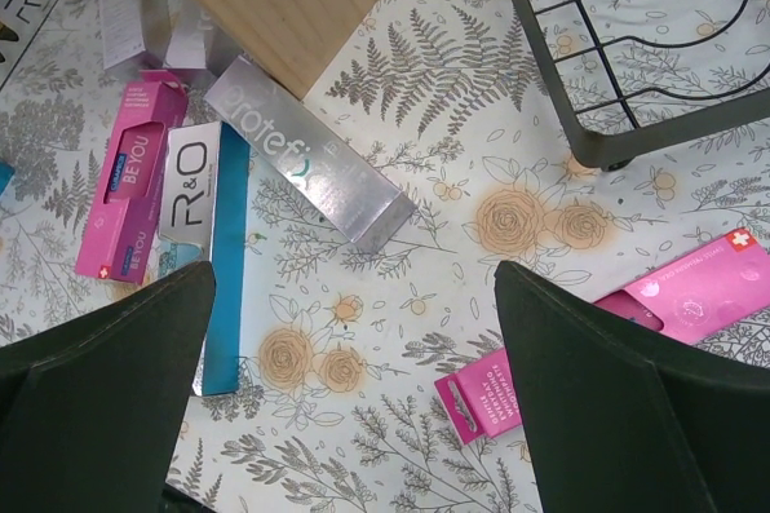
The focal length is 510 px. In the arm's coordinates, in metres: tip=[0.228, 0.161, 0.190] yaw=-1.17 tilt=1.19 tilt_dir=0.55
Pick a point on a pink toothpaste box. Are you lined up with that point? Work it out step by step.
Pink toothpaste box: at (716, 286)
Going straight down, the gripper lands at: (458, 319)
Gap right in the picture ~ 0.129 m
Gap up in the picture ~ 0.009 m
Picture right, in the arm's axes = (cos(yaw), sin(yaw)) = (cos(-1.17), sin(-1.17)) = (0.390, -0.921)
Picture up, in the arm's axes = (-sin(yaw), cos(yaw)) = (0.921, 0.390)
Move = gap right * picture right + gap up * picture up = 0.129 * (0.390, -0.921) + 0.009 * (0.921, 0.390) = (0.059, -0.115) m
New position = tip + move = (0.228, 0.161) + (0.059, -0.115) = (0.287, 0.046) m
Distance to move = sqrt(0.059**2 + (-0.115)**2) = 0.129 m
Lined up (within 0.02 m)? 0.129 >= 0.02, so no
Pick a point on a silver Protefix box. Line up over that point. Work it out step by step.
Silver Protefix box: at (133, 9)
Going straight down, the gripper lands at: (458, 319)
Gap right in the picture ~ -0.248 m
Gap up in the picture ~ 0.256 m
Picture right, in the arm's axes = (cos(yaw), sin(yaw)) = (cos(-1.17), sin(-1.17)) = (0.390, -0.921)
Picture up, in the arm's axes = (-sin(yaw), cos(yaw)) = (0.921, 0.390)
Move = gap right * picture right + gap up * picture up = -0.248 * (0.390, -0.921) + 0.256 * (0.921, 0.390) = (0.139, 0.328) m
New position = tip + move = (0.228, 0.161) + (0.139, 0.328) = (0.367, 0.489) m
Distance to move = sqrt(0.139**2 + 0.328**2) = 0.356 m
Lined up already (within 0.02 m)? 0.356 >= 0.02, so no
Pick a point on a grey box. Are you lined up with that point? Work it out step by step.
Grey box: at (332, 176)
Going straight down, the gripper lands at: (458, 319)
Gap right in the picture ~ -0.067 m
Gap up in the picture ~ 0.086 m
Picture right, in the arm's axes = (cos(yaw), sin(yaw)) = (cos(-1.17), sin(-1.17)) = (0.390, -0.921)
Picture up, in the arm's axes = (-sin(yaw), cos(yaw)) = (0.921, 0.390)
Move = gap right * picture right + gap up * picture up = -0.067 * (0.390, -0.921) + 0.086 * (0.921, 0.390) = (0.053, 0.095) m
New position = tip + move = (0.228, 0.161) + (0.053, 0.095) = (0.281, 0.256) m
Distance to move = sqrt(0.053**2 + 0.095**2) = 0.109 m
Lined up (within 0.02 m)? 0.109 >= 0.02, so no
